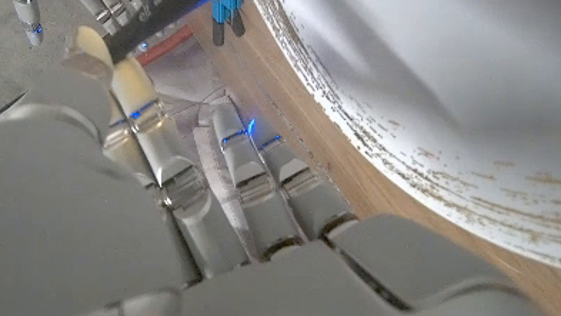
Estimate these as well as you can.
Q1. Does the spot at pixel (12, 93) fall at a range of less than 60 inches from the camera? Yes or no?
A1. Yes

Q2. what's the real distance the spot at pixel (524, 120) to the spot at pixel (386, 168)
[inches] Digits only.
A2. 3.1

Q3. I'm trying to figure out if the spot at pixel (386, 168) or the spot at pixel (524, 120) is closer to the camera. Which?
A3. spot at pixel (524, 120)

